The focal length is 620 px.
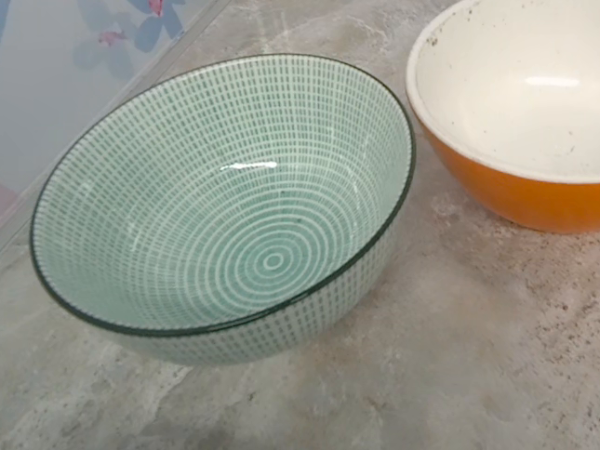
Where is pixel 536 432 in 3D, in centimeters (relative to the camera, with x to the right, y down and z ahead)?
(7.1, 5.8, 18.5)

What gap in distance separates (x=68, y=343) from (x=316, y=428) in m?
0.10

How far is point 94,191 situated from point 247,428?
85 mm

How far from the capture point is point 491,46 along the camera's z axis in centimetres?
24.4

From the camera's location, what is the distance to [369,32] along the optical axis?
0.35 m

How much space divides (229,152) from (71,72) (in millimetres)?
206

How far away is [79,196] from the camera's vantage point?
0.22 m

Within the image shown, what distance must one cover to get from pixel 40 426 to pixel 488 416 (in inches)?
5.59

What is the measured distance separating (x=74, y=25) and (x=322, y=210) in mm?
243

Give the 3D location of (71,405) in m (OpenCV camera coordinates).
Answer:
(-0.069, 0.052, 0.238)

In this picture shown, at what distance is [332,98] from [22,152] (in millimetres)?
228

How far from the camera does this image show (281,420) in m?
0.21

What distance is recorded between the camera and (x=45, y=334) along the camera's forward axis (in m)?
0.26

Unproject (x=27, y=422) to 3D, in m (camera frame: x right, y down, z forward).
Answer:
(-0.081, 0.056, 0.239)

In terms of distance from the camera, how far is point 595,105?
24.3 cm

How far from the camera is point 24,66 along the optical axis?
0.38 m

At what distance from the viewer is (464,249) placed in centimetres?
23.3

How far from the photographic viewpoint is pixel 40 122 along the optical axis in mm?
399
